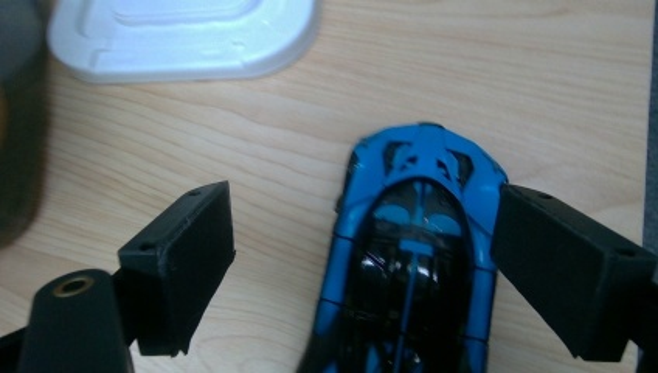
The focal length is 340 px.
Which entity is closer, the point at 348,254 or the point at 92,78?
the point at 348,254

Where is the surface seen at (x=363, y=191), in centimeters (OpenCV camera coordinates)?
(1.5, 0.2, 13.8)

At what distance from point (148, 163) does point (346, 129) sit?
10.9cm

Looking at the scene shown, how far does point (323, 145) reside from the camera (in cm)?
17.5

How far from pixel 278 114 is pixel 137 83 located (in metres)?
0.093

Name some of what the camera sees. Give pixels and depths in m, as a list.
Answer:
- lid [179,39]: 0.200 m
- blue toy car [412,257]: 0.123 m

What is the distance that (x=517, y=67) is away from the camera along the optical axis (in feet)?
0.587

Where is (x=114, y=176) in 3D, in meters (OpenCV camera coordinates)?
(-0.116, -0.006, 0.182)

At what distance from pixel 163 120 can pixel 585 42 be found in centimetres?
23.6

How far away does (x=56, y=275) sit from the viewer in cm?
16.6

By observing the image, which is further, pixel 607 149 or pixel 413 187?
pixel 607 149

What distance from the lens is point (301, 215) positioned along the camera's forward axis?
0.164m

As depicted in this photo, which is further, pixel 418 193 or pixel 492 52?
pixel 492 52

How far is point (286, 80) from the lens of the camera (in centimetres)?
19.2

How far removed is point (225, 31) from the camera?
0.197 metres

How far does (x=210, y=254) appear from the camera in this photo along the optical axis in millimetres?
85

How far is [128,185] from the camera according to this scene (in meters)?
0.179

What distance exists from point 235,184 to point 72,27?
0.509 ft
